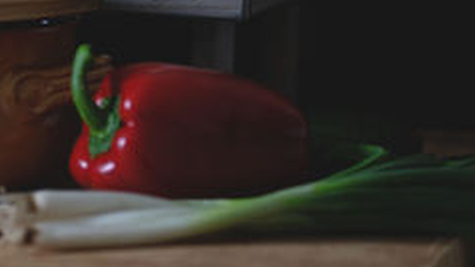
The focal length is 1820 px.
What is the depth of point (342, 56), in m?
1.508
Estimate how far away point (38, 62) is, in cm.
112.1
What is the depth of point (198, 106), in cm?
109.2
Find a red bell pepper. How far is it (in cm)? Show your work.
Location: (184, 132)
Opposite edges: (80, 116), (306, 146)
Apparent span = √((306 − 80)² + (146 − 116)²) = 228 px
Actual span ≈ 13.7 cm
Depth = focal length × actual span / apparent span = 1820 × 13.7 / 228 = 109.4 cm
